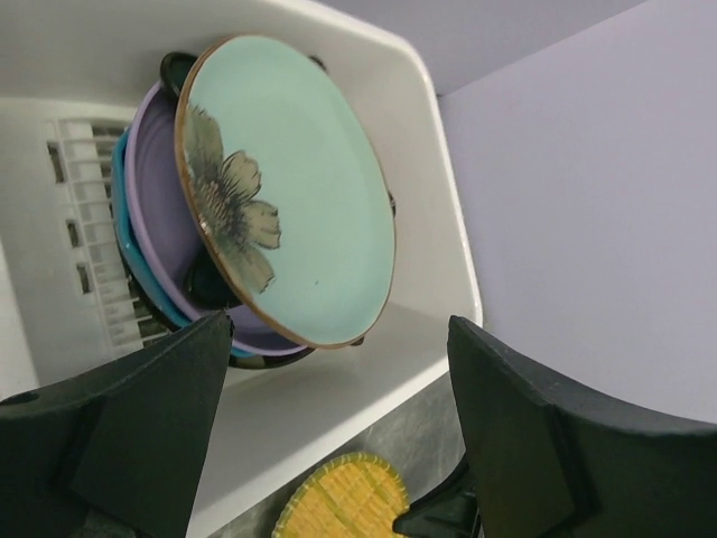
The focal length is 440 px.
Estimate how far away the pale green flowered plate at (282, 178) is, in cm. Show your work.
Actual size ≈ 18.8 cm
Opposite edges: (214, 46), (359, 336)
Size in the image = √((359 - 214)² + (336 - 46)²) = 324 px
Depth = focal length × actual size / size in the image = 440 × 18.8 / 324 = 25.5 cm
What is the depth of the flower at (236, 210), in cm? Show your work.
Actual size ≈ 9.9 cm
Opposite edges: (189, 106), (269, 283)
Size in the image = √((269 - 189)² + (283 - 106)²) = 194 px
Depth = focal length × actual size / size in the image = 440 × 9.9 / 194 = 22.5 cm
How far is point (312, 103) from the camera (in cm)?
30.6
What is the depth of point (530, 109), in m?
0.695
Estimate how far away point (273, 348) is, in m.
0.279
